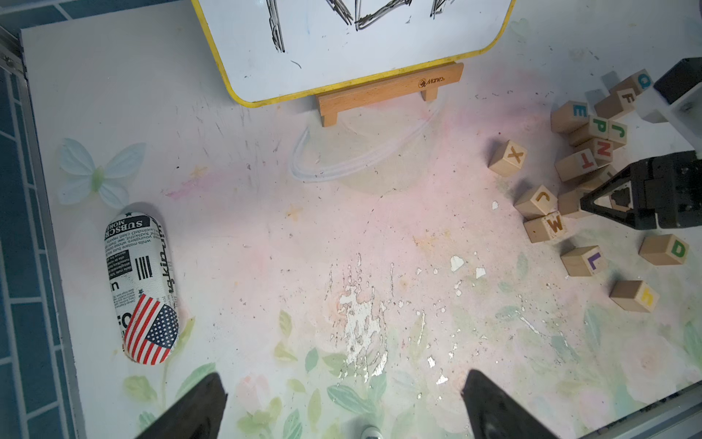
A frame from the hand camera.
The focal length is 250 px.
Input: Is the claw left of the American flag at (x=152, y=330)?
[A] No [B] Yes
Output: [A]
Input: Pick right or left: where is the American flag at (x=152, y=330) relative to the plain block at (x=537, y=203) in the photo?
[A] left [B] right
Output: [A]
Input: Pick down or up: on screen, which way is the American flag at (x=152, y=330) from the small light-wood letter cube at (x=583, y=261)?
[A] up [B] down
Output: [B]
